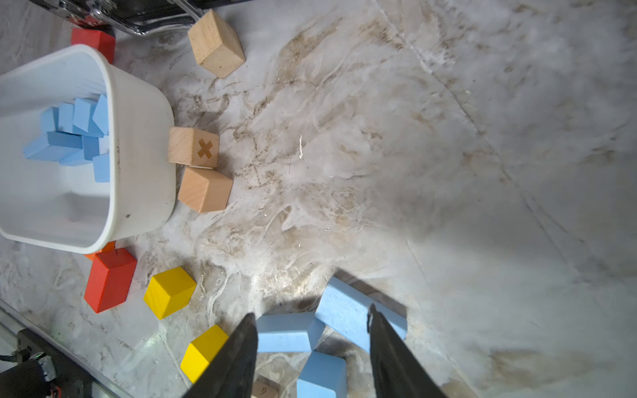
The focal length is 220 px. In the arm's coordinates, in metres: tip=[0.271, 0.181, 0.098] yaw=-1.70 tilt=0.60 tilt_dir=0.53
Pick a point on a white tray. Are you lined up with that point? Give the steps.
White tray: at (138, 154)
Spot straight below the gripper: (356, 267)
Gap right in the image ≈ -0.173 m
Gap up in the image ≈ 0.083 m
Image right, in the arm's axes = (cos(yaw), sin(yaw)) = (cos(-1.70), sin(-1.70)) = (-0.129, -0.992)
Image up, in the arm's axes = (-sin(yaw), cos(yaw)) = (0.992, -0.129)
Move = gap right * image right + gap up * image up = -0.173 * (-0.129, -0.992) + 0.083 * (0.992, -0.129) = (0.105, 0.161) m
New position = tip + move = (0.271, 0.181) + (0.105, 0.161) = (0.376, 0.342) m
Distance to move = sqrt(0.105^2 + 0.161^2) = 0.192 m
Lined up (within 0.02 m)? 0.192 >= 0.02, so no
